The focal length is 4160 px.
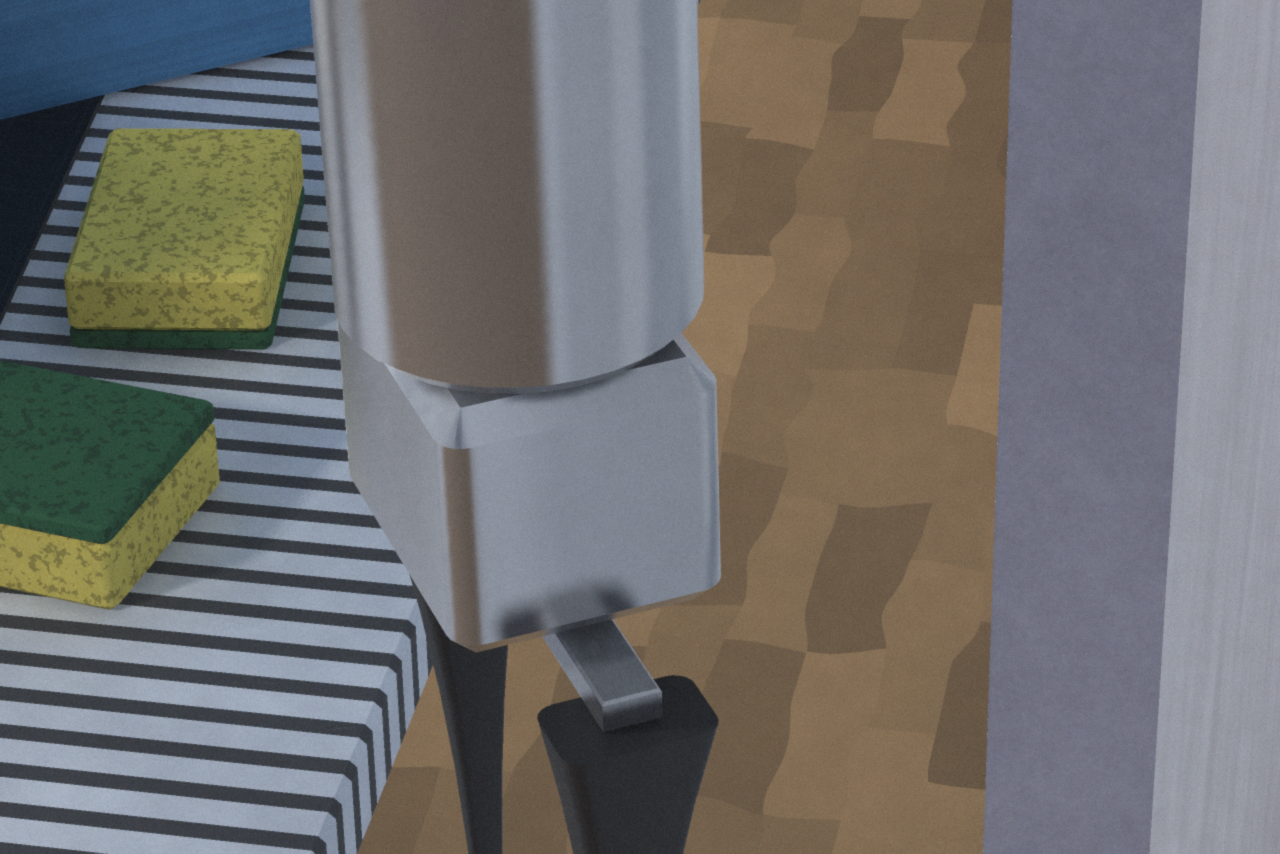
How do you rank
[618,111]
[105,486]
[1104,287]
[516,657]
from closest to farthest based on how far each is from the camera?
[1104,287] < [618,111] < [105,486] < [516,657]

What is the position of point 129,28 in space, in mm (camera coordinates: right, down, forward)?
(-166, -130, 1355)

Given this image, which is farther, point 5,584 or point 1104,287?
point 5,584

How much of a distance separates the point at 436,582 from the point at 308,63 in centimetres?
74.0

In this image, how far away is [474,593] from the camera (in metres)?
0.66

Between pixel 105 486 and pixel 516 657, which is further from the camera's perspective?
pixel 516 657

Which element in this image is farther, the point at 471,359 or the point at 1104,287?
the point at 471,359

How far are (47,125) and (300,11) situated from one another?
9.6cm

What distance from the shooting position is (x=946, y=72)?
308.9cm

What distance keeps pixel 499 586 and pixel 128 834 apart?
0.40m

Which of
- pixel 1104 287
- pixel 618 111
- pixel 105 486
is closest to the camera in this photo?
pixel 1104 287

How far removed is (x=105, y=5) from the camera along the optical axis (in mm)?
1347

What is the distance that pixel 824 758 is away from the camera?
7.816ft

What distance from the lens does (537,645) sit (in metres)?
2.48

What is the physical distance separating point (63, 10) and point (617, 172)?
2.434 feet

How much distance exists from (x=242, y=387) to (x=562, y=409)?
1.887 ft

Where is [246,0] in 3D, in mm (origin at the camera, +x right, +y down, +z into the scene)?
(-130, -140, 1370)

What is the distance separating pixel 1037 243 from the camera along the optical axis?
1.501ft

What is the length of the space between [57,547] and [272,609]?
6.0 cm

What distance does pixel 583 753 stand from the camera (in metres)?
0.65

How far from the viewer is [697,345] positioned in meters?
2.77

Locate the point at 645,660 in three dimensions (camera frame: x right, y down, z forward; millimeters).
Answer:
(3, 138, 2466)

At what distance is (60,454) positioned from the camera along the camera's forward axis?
1132 millimetres
